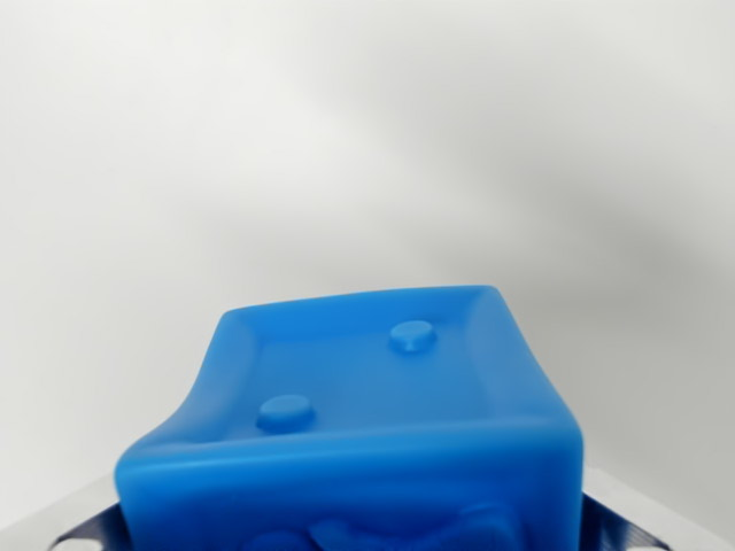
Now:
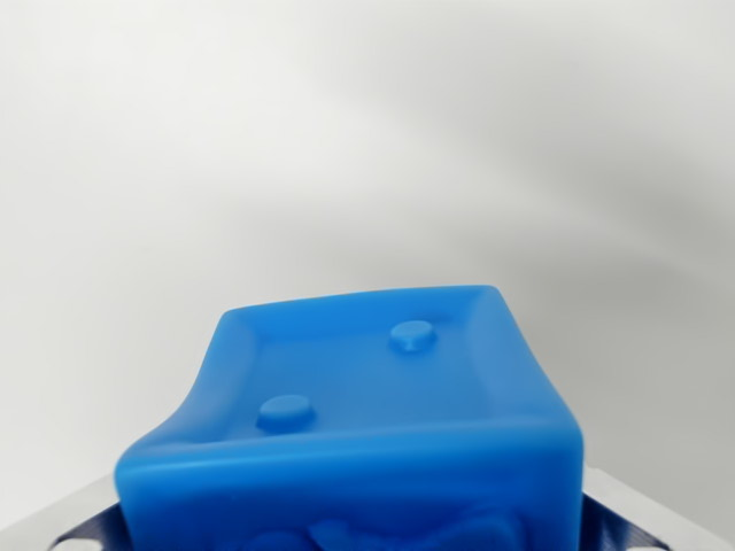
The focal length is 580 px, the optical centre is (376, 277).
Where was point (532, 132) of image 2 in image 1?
[662, 188]
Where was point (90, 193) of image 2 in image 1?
[206, 200]
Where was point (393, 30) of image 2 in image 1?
[540, 72]
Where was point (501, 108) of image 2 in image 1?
[635, 161]
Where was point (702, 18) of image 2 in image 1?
out of view
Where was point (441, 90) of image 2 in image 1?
[579, 136]
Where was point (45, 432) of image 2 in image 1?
[118, 435]
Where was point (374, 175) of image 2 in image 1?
[497, 213]
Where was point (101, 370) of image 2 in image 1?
[187, 378]
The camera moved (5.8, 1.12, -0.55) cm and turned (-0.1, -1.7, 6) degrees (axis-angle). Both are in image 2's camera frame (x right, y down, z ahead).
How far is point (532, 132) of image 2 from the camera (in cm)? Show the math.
In image 1: (662, 188)
Lens distortion: small
Corrected for the turn = (662, 188) rotated by (0.1, 1.7, -6) degrees = (673, 155)
Parallax in x = 673 - 532 = 141 px
Pixels from centre = 673 - 376 = 297 px
Depth = (focal length × move right - pixels from centre × move ahead) / parallax = (580 × 5.8 - 297 × (-0.55)) / 141 = (3364 - (-163.35)) / 141 = 3527.35 / 141 = 25.0 cm
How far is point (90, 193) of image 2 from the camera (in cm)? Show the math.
In image 1: (206, 200)
Lens distortion: small
Corrected for the turn = (206, 200) rotated by (0.1, 1.7, -6) degrees = (217, 217)
Parallax in x = 217 - 90 = 127 px
Pixels from centre = 217 - 376 = -159 px
Depth = (focal length × move right - pixels from centre × move ahead) / parallax = (580 × 5.8 - (-159) × (-0.55)) / 127 = (3364 - 87.45) / 127 = 3276.55 / 127 = 25.8 cm
